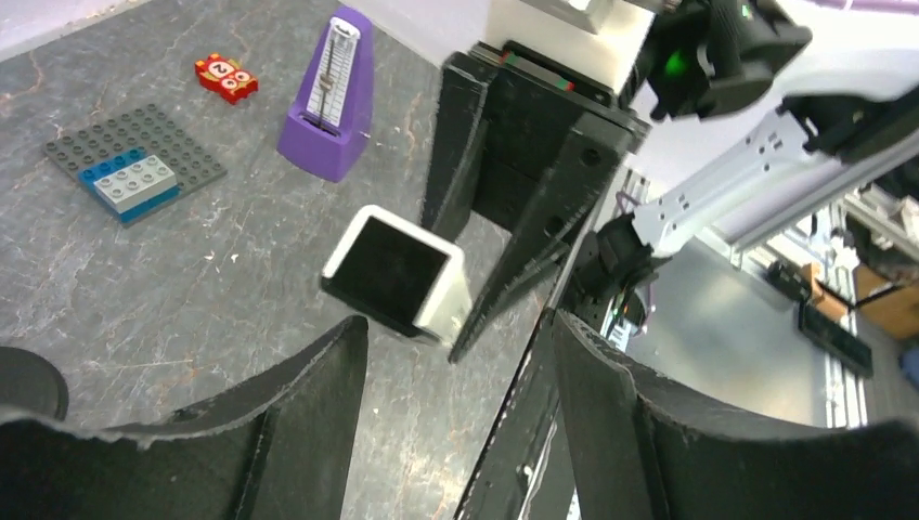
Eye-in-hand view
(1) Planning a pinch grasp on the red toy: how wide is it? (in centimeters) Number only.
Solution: 7.6
